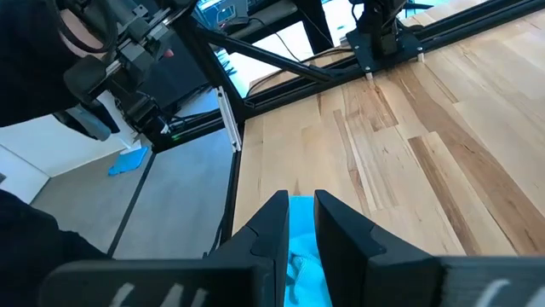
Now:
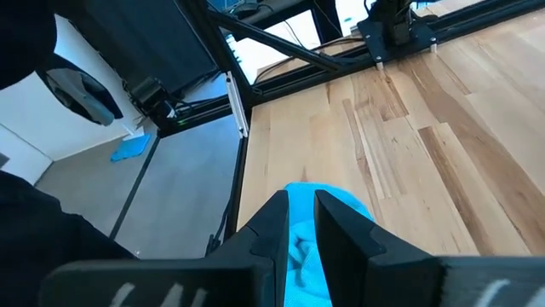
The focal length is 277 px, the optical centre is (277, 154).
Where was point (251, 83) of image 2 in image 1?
[243, 96]
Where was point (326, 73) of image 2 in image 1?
[317, 85]
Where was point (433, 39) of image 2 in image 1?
[420, 49]
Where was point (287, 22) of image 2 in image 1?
[278, 34]
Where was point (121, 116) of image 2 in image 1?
[117, 130]
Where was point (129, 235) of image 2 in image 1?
[129, 250]
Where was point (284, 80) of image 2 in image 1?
[276, 92]
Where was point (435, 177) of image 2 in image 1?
[426, 188]
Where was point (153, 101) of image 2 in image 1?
[147, 118]
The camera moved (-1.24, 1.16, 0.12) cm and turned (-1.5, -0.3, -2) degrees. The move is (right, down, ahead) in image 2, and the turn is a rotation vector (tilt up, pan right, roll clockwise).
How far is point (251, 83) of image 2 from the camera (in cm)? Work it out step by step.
Match in image 1: (243, 96)
Lens distortion: small
With the camera's turn undone = (243, 96) rotated by (1.5, 0.3, 2) degrees = (246, 87)
Shift in x = 246 − 251 = -5 px, too small to triangulate
Estimated depth ≈ 70.3 cm
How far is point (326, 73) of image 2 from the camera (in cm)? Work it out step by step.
Match in image 1: (317, 85)
Lens distortion: small
With the camera's turn undone = (317, 85) rotated by (1.5, 0.3, 2) degrees = (321, 79)
Shift in y = 79 − 73 = 6 px, too small to triangulate
Estimated depth ≈ 64.0 cm
